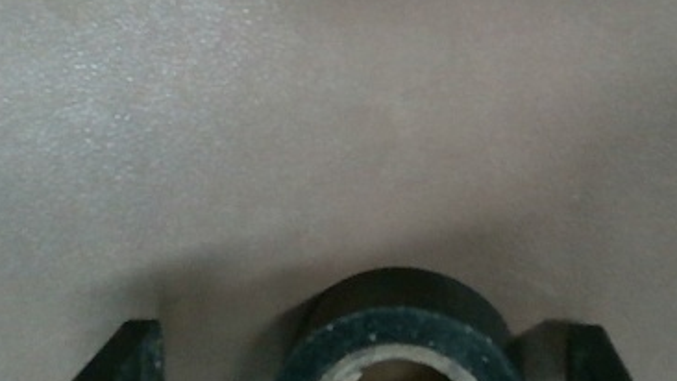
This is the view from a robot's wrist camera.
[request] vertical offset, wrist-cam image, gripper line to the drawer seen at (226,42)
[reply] I can't see the drawer here.
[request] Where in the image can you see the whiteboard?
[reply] I don't see the whiteboard anywhere in the frame.
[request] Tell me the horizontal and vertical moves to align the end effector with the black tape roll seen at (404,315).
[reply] right: 0.010 metres and up: 0.027 metres
